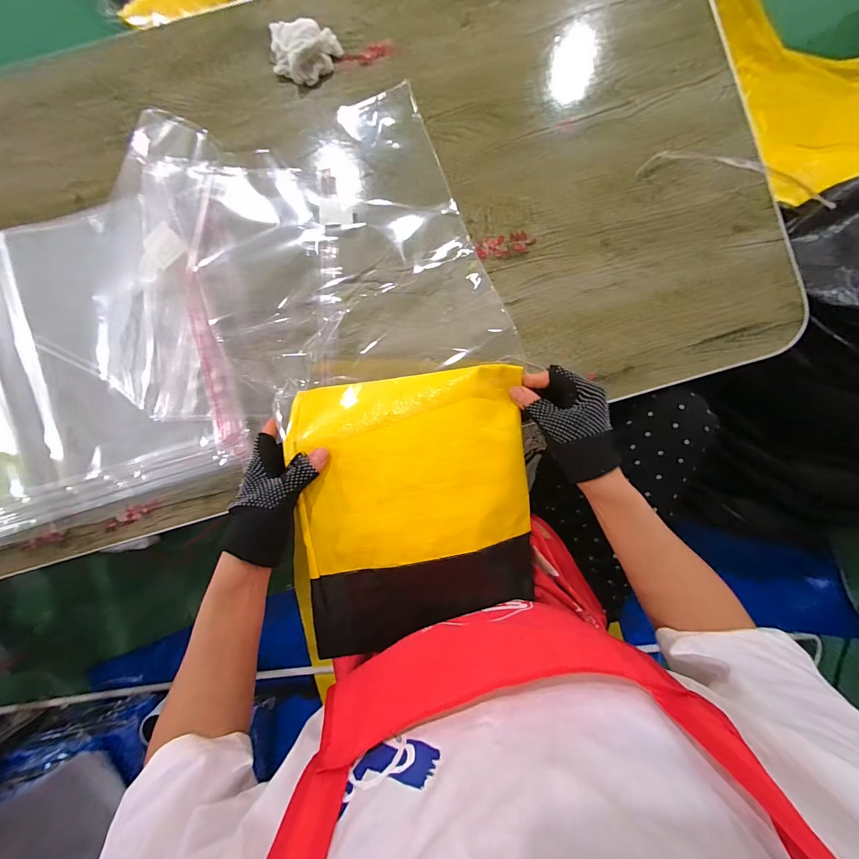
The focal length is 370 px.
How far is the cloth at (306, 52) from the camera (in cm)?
44.1
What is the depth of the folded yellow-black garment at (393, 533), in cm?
38.3
